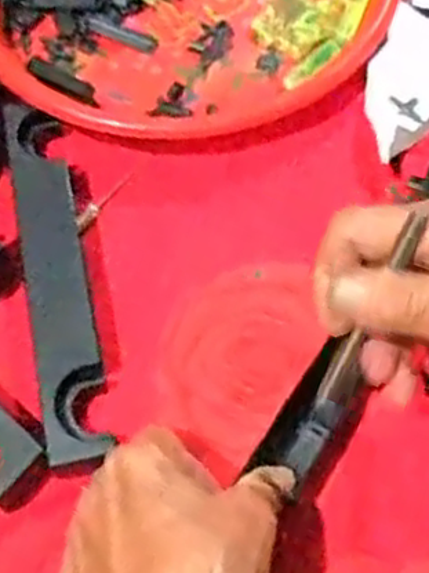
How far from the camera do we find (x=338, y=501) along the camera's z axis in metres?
0.398

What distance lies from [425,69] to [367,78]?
0.107 feet

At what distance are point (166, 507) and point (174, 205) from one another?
18.9 cm

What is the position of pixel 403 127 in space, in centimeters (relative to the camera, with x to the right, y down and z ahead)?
(9.8, -8.2, 45.7)

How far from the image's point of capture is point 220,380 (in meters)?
0.423

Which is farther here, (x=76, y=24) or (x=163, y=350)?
(x=76, y=24)

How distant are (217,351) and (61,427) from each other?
84 millimetres

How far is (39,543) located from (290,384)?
12.9 centimetres

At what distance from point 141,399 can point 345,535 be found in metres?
0.105

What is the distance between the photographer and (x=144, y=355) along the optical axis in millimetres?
428

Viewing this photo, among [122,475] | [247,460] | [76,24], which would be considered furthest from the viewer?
[76,24]

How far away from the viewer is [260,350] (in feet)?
1.407

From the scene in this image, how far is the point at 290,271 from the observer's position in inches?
17.61

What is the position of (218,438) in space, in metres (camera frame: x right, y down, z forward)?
(0.001, 0.067, 0.408)

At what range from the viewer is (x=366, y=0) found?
49.3 cm

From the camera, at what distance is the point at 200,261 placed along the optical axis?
45.5cm

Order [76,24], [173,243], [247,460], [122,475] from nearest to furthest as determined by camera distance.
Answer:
[122,475], [247,460], [173,243], [76,24]

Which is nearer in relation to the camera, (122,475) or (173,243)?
(122,475)

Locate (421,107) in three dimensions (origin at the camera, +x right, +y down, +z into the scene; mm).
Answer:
(108, -94, 460)

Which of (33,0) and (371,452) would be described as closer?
(371,452)

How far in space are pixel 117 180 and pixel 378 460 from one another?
189mm

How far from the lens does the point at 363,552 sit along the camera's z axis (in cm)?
39.0

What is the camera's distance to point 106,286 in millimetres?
440
